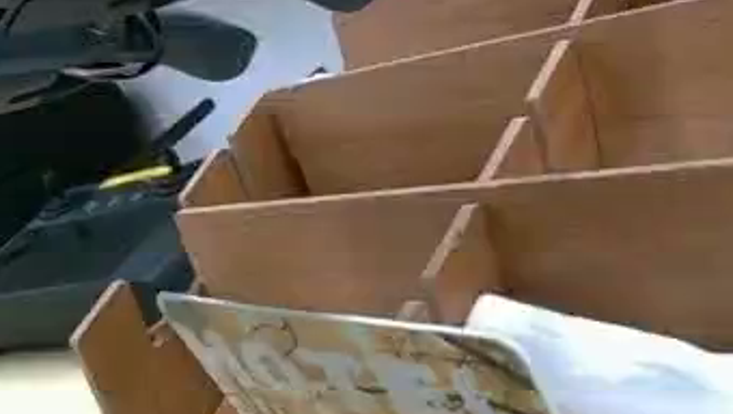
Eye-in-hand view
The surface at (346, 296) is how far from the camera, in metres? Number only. 0.230
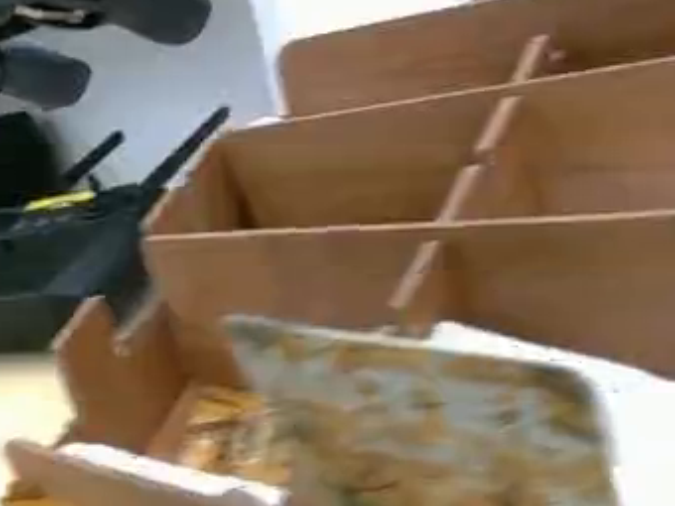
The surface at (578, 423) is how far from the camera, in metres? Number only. 0.107
